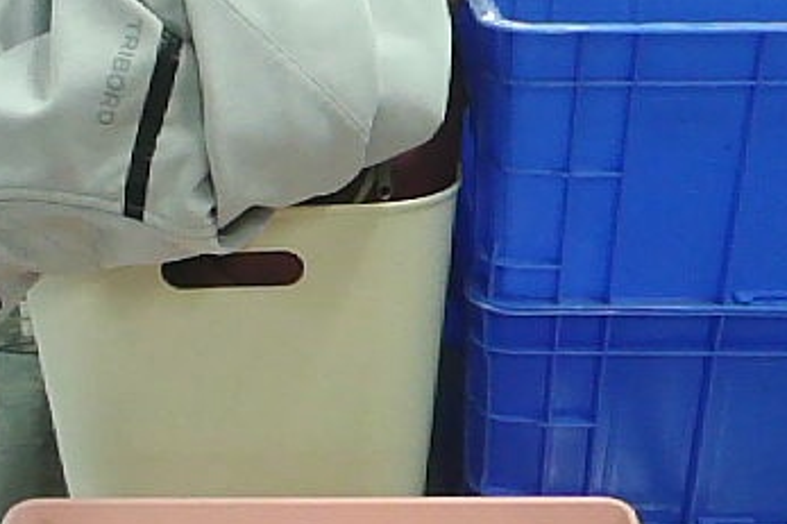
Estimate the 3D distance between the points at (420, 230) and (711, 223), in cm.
16.2
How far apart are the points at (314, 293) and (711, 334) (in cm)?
23.3
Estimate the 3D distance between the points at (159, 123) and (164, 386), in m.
0.194
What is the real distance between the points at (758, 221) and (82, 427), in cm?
40.5
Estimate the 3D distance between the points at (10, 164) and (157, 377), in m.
0.175
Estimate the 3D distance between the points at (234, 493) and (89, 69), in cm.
28.8
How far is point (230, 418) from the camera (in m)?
0.654
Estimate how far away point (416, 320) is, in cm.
64.1
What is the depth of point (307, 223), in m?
0.600
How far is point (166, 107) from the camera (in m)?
0.486
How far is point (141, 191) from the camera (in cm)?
49.4
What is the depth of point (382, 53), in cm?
52.4
